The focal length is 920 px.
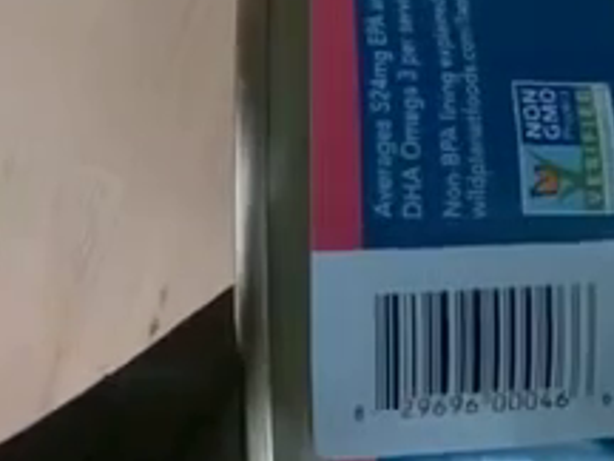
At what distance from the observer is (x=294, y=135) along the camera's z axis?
82mm

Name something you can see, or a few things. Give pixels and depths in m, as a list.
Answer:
- blue tin (470, 251): 0.082 m

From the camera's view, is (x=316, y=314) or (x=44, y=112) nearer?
(x=316, y=314)

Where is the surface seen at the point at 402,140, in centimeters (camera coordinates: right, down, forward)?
(0.9, -0.8, 8.2)

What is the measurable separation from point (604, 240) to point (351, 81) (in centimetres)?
2.7

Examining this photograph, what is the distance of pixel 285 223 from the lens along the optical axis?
81 mm

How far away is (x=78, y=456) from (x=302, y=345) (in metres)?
0.02

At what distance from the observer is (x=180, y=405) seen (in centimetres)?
7.3

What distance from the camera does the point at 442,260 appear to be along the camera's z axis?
0.08 meters

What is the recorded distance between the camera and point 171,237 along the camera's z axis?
0.575 feet

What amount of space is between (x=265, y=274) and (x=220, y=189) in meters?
0.09

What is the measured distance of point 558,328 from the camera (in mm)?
83

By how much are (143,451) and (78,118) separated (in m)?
0.11

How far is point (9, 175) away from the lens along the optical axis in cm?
17.4

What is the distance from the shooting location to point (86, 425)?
0.07m

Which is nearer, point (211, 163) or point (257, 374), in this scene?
point (257, 374)

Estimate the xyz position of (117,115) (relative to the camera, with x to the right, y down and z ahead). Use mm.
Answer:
(-34, -21, 167)

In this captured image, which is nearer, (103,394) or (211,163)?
(103,394)
